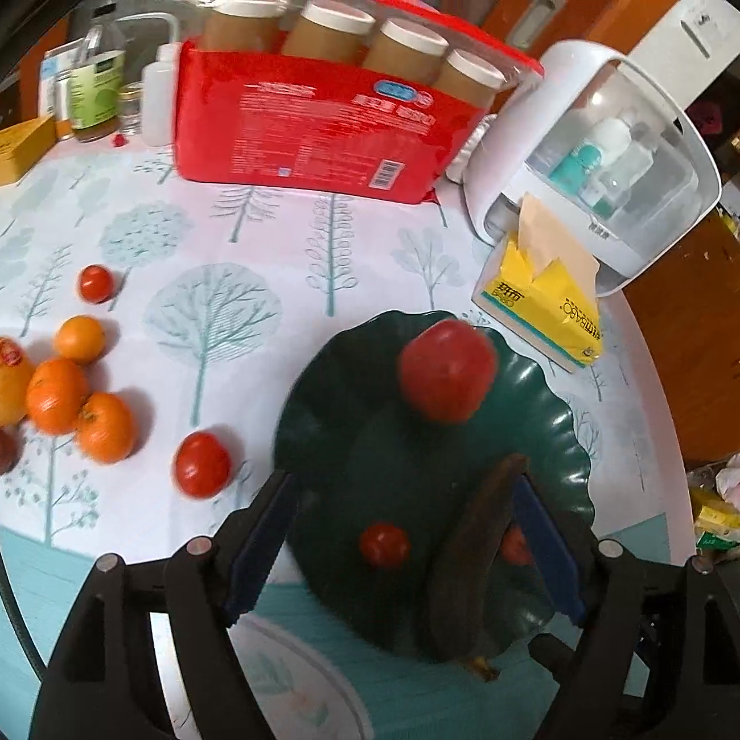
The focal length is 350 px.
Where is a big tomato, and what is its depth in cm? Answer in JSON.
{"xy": [445, 371], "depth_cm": 19.0}
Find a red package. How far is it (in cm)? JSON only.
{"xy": [255, 119], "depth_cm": 20.7}
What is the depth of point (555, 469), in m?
0.261
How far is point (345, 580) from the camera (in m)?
0.165
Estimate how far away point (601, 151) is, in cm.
31.1
